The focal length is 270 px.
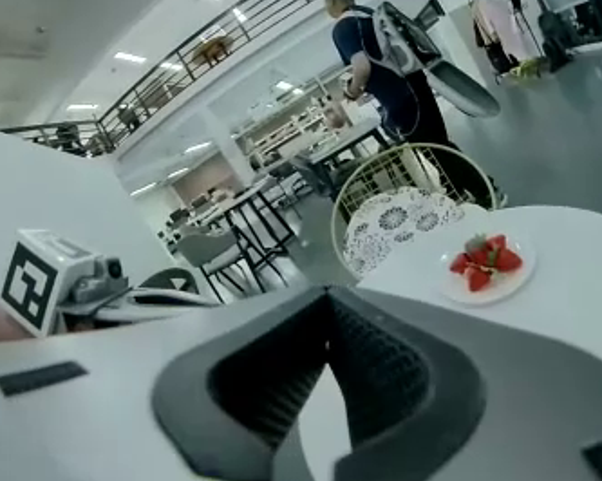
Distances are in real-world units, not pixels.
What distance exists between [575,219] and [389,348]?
24.0cm

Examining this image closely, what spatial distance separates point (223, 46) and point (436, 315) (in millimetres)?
5195

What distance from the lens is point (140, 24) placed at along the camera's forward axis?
11.219 ft

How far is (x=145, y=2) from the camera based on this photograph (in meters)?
3.110

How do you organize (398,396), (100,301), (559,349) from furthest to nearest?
1. (100,301)
2. (398,396)
3. (559,349)

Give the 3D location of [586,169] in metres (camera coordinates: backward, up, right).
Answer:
(-0.971, 0.263, 1.503)

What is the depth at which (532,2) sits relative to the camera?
172.1 centimetres

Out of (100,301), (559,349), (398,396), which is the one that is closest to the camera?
(559,349)

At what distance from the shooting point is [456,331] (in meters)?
0.072

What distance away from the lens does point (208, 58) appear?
3983mm

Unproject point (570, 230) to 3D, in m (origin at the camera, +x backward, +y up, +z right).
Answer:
(-0.178, -0.008, 0.231)

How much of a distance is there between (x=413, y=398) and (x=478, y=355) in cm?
2.0

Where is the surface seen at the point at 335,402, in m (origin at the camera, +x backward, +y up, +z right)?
(-0.257, -0.155, 0.029)

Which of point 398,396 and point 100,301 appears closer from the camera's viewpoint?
point 398,396

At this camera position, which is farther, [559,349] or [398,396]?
[398,396]

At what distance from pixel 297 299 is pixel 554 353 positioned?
8.1 centimetres

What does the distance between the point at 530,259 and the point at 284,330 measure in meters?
0.233

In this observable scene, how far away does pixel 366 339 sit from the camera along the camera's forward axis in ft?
0.286

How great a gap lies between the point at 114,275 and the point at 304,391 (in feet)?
0.765

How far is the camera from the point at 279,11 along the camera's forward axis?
132.42 inches

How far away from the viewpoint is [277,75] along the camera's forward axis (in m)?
3.910

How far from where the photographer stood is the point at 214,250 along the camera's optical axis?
7.557 feet
